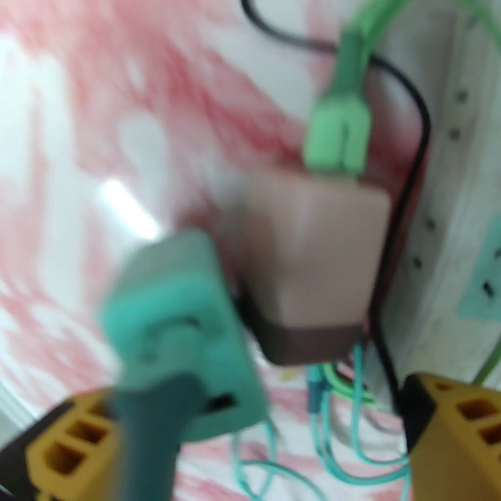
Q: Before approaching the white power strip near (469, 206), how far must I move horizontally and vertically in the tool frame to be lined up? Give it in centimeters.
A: right 4.6 cm, up 5.5 cm
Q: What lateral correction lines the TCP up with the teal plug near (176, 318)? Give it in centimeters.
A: left 2.3 cm
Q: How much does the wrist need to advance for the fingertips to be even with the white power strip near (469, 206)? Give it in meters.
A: approx. 0.017 m
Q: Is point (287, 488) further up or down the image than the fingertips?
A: down
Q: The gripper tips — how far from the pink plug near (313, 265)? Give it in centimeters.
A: approx. 4.8 cm
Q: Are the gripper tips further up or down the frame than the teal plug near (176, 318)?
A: down
